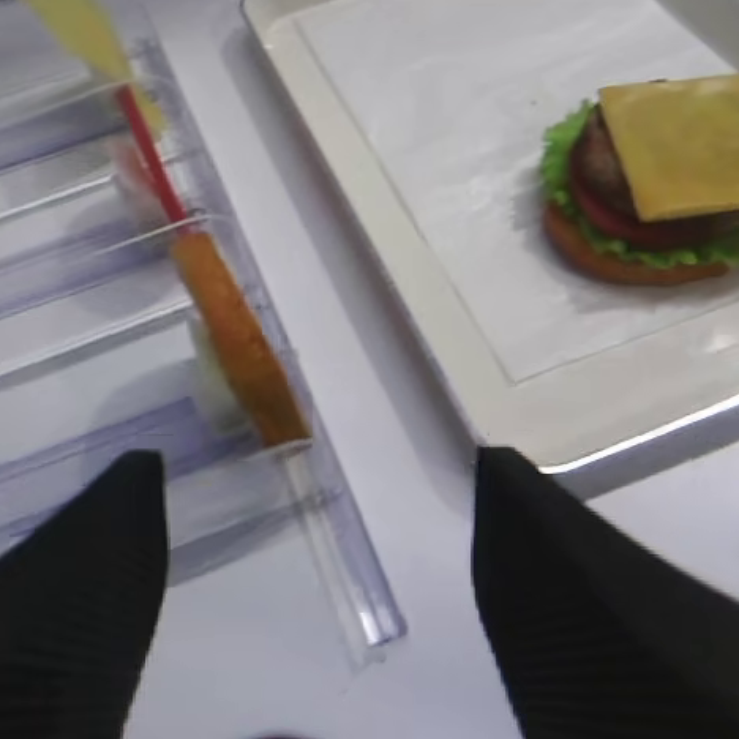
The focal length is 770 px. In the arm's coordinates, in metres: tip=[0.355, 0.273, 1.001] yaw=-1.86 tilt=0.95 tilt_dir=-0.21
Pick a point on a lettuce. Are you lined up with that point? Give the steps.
Lettuce: at (731, 250)
Going straight down, the gripper lands at: (374, 686)
Offset right in the image ~ 0.168 m
Offset up in the image ~ 0.168 m
Image right, in the arm's axes = (cos(yaw), sin(yaw)) = (cos(-1.86), sin(-1.86)) = (-0.285, -0.958)
Image up, in the arm's axes = (-sin(yaw), cos(yaw)) = (0.958, -0.285)
Move = offset right * image right + offset up * image up = 0.168 * (-0.285, -0.958) + 0.168 * (0.958, -0.285) = (0.113, -0.209) m
New position = tip + move = (0.355, 0.273) + (0.113, -0.209) = (0.468, 0.064) m
Length of the move = sqrt(0.113**2 + (-0.209)**2) = 0.238 m
Lined up (within 0.02 m)? 0.238 >= 0.02, so no
